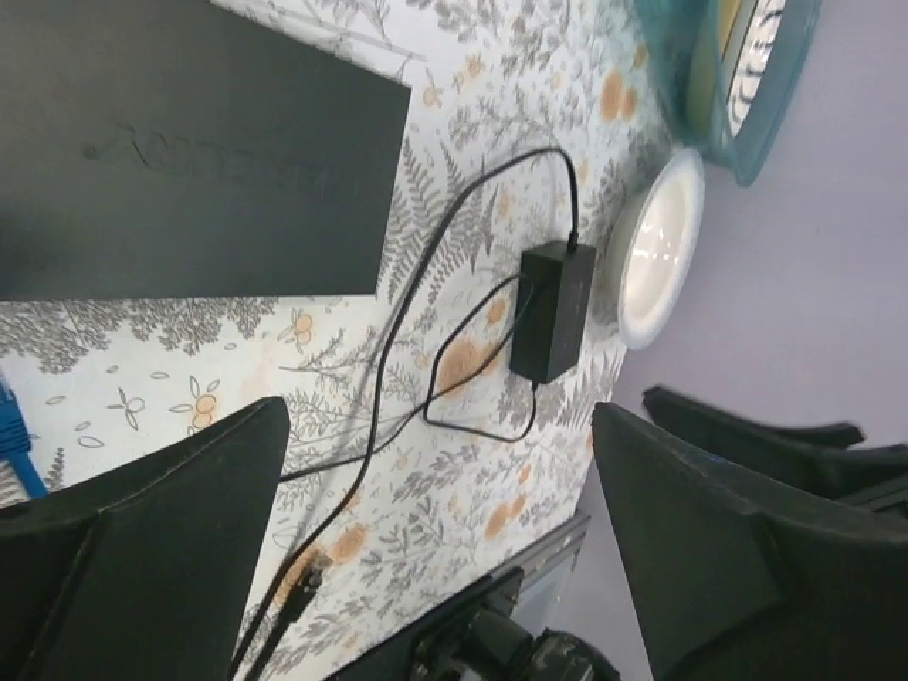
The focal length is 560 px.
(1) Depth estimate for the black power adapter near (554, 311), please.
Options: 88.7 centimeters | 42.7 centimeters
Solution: 42.7 centimeters
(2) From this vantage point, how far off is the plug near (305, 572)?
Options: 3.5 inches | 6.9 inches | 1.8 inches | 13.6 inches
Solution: 13.6 inches
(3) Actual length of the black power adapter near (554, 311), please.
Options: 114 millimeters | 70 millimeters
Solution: 114 millimeters
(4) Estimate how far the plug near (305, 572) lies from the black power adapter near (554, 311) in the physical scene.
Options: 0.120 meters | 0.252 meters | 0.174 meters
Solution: 0.252 meters
